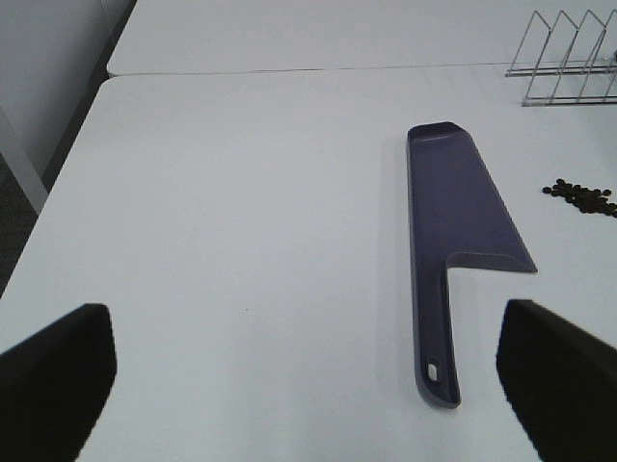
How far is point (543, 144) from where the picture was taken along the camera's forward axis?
22.45 inches

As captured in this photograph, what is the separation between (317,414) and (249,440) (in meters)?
0.054

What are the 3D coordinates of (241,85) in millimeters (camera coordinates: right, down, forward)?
(-89, -170, 648)

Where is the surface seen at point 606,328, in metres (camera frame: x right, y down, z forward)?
(0.258, 0.102, 0.413)

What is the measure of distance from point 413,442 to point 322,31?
1.954 ft

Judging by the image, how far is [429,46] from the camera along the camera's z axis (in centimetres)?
71.2

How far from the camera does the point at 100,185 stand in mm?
525

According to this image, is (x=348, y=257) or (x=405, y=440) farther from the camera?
(x=348, y=257)

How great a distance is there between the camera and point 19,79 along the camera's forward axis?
0.560m

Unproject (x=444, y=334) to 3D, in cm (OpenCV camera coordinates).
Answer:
(11.4, 10.3, 39.6)

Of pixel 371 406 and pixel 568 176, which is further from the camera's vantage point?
pixel 568 176

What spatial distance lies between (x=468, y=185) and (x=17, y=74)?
1.732 ft

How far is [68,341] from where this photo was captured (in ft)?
0.324

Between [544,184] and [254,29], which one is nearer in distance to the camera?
[544,184]

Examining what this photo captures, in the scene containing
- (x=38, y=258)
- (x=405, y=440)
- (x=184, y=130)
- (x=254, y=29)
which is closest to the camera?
(x=405, y=440)

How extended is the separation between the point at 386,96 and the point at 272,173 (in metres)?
0.204

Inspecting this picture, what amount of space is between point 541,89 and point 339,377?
0.486 meters

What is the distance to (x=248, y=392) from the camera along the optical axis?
0.377 meters

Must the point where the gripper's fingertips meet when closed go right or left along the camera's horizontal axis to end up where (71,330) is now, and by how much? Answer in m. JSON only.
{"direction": "left", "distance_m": 0.049}

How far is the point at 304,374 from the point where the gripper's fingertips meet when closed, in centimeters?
28.4

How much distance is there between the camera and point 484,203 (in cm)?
50.3

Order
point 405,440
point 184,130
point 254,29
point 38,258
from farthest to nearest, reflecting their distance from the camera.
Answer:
point 254,29 > point 184,130 > point 38,258 > point 405,440

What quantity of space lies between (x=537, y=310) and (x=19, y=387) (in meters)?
0.107

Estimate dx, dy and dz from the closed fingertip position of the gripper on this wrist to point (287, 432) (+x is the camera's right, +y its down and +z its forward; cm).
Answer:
(-1.4, 13.4, 23.6)

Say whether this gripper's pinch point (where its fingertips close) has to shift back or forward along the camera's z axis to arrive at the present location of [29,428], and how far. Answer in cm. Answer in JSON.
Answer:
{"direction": "back", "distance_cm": 3.5}

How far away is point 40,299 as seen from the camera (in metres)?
0.432

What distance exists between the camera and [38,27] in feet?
2.014
